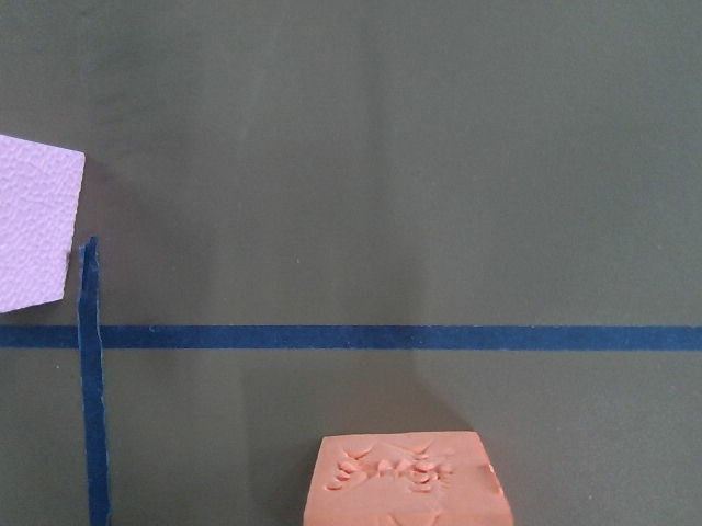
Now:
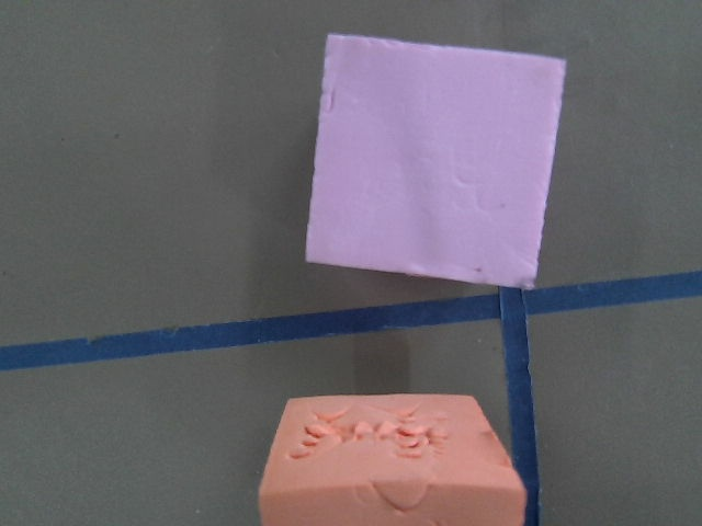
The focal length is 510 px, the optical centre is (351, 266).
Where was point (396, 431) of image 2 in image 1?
moved
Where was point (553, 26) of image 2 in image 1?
[134, 83]
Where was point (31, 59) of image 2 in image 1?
out of view
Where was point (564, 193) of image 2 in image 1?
[139, 238]
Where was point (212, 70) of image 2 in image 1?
out of view
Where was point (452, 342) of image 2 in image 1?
[33, 366]
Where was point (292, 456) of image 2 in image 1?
moved
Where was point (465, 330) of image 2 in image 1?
[45, 356]
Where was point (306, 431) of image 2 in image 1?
moved
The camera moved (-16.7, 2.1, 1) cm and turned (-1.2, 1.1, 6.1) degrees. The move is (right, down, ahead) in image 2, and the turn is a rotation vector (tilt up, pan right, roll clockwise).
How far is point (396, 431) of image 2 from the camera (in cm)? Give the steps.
Match in image 1: it moved, so can't triangulate
Depth by eye ≈ 12.8 cm
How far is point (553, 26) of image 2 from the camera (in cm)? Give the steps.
Match in image 1: (134, 83)
Lens distortion: small
With the camera's turn undone = (134, 83) rotated by (1.2, -1.1, -6.1) degrees = (102, 94)
Disparity in x = 102 − 553 = -451 px
Pixels from centre = 102 − 351 = -249 px
Depth = (focal length × move right − pixels from centre × move ahead) ÷ disparity = (510 × (-16.7) − (-249) × 1) ÷ (-451) = (-8517 − (-249)) ÷ (-451) = -8268 ÷ (-451) = 18.3 cm
